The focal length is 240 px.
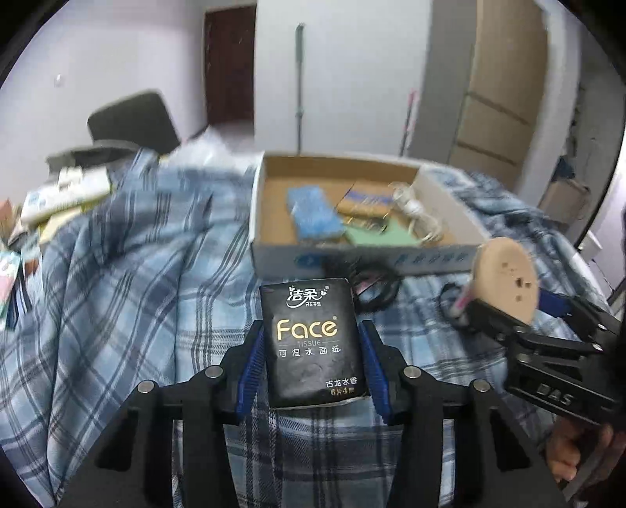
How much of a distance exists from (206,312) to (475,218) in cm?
38.0

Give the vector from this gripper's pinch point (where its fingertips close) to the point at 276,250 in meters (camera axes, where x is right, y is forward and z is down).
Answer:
(-0.025, 0.037, -0.044)

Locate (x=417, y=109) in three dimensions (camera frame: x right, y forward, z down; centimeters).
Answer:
(62.1, 110.7, -91.6)

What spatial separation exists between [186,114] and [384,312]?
357.0cm

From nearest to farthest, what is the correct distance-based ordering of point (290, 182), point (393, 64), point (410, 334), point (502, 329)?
point (502, 329) < point (410, 334) < point (290, 182) < point (393, 64)

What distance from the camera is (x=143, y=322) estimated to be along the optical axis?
0.139 metres

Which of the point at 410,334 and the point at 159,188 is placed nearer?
the point at 410,334

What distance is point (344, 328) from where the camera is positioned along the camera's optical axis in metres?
0.110

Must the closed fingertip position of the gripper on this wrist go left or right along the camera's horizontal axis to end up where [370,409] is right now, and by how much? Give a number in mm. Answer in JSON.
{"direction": "right", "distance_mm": 37}

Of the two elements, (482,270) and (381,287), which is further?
(381,287)

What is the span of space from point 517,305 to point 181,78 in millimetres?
3581

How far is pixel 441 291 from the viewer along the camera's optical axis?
7.77 inches

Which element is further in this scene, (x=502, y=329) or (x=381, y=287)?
(x=381, y=287)

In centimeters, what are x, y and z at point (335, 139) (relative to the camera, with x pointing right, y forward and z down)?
(12.9, 125.4, -72.0)

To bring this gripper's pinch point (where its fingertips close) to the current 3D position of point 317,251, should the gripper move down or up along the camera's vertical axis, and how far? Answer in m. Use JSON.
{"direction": "up", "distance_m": 0.044}

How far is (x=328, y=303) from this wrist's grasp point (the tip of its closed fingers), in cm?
2.3

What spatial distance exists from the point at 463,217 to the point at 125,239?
37.2cm

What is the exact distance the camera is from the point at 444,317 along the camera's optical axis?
176 mm

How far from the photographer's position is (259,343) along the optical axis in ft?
0.329

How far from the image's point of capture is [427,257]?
19.3 centimetres

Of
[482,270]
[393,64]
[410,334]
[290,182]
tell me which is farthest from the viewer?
[393,64]

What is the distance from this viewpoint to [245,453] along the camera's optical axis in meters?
0.102

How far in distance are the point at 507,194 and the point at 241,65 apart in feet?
12.713

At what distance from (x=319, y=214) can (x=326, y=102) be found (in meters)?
1.213

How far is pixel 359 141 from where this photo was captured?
1266mm

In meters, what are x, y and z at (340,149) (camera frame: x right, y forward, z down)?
(0.166, 1.297, -0.674)

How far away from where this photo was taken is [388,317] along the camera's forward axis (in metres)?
0.180
